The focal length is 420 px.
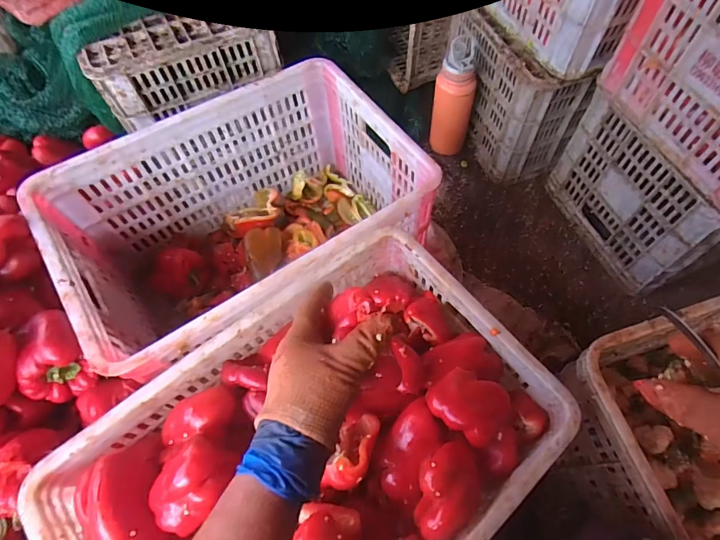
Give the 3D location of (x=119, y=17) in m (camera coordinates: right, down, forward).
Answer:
(-0.432, -0.463, 0.827)

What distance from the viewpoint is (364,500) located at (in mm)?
497

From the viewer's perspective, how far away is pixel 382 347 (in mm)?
327

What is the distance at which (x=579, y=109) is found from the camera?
0.815 metres

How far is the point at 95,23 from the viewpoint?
81.5 cm

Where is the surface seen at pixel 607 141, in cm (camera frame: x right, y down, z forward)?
(46.4, -24.1, 73.7)

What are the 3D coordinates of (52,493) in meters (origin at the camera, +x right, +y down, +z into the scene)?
(-0.317, 0.234, 0.481)

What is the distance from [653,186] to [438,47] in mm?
589

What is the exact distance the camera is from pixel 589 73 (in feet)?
2.379

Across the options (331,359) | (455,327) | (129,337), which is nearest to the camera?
(331,359)

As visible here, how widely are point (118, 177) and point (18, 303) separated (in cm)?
22.8

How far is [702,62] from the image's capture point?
524 millimetres

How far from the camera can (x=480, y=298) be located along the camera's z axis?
824mm

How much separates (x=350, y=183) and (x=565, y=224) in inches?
19.47

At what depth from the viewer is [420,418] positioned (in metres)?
0.489

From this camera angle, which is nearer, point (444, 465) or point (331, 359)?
point (331, 359)

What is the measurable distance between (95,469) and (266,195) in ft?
1.901

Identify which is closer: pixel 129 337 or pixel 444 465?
pixel 444 465

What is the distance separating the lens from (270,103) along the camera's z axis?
767mm

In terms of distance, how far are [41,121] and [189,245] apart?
426 mm

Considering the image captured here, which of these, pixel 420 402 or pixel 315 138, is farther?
pixel 315 138

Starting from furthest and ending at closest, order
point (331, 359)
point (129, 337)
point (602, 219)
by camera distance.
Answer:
point (602, 219) > point (129, 337) > point (331, 359)

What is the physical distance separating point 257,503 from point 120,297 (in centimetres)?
55.5
